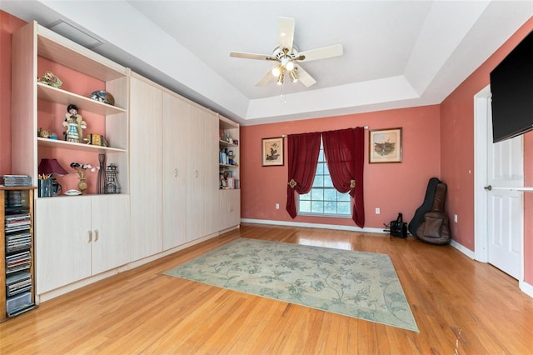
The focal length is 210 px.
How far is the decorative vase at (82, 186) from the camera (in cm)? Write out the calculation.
Opposite edges: (81, 178), (83, 194)
Physical size ~ 18.1 cm
Apparent size = sqrt((83 - 81)**2 + (194 - 178)**2) = 16 px
Distance from the camera = focal length * physical size / apparent size = 210 * 18.1 / 16 = 237.6 cm
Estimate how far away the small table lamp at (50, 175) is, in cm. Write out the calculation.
Opposite edges: (51, 158), (51, 196)
Physical size ~ 36.2 cm
Apparent size = 196 - 158 = 38 px
Distance from the camera = focal length * physical size / apparent size = 210 * 36.2 / 38 = 200.1 cm
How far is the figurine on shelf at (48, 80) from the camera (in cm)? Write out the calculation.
Opposite edges: (38, 76), (62, 85)
Physical size ~ 23.9 cm
Apparent size = sqrt((62 - 38)**2 + (85 - 76)**2) = 26 px
Distance from the camera = focal length * physical size / apparent size = 210 * 23.9 / 26 = 193.0 cm
